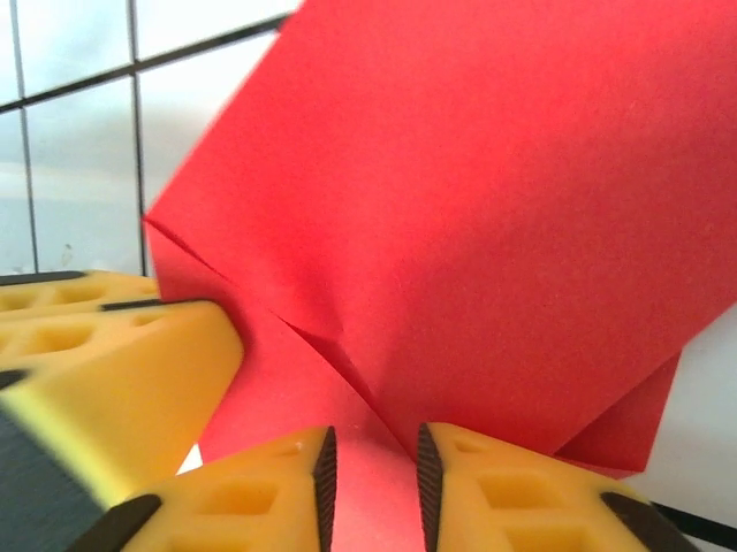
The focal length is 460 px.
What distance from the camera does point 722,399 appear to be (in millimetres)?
73

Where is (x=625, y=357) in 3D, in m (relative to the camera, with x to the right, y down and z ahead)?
(0.042, 0.013, 0.074)

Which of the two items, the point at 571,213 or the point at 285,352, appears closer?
the point at 571,213

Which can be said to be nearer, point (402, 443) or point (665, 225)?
point (665, 225)

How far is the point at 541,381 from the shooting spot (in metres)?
0.081

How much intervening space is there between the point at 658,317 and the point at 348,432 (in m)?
0.068

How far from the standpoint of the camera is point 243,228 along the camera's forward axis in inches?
4.19

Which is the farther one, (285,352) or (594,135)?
(285,352)

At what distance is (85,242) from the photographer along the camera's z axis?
7.53 inches

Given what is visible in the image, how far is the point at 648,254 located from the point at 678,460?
0.120 ft

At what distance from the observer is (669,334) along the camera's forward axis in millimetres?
71

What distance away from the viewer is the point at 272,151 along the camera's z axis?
9.9 cm

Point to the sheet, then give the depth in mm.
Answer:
[484, 207], 83 mm

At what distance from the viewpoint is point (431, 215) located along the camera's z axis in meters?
0.089

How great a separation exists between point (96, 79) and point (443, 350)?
0.561ft

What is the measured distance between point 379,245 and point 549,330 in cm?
3.7

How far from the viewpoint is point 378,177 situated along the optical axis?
92mm

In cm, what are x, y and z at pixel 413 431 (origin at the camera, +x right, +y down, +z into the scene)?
(1.0, 3.2, 9.7)
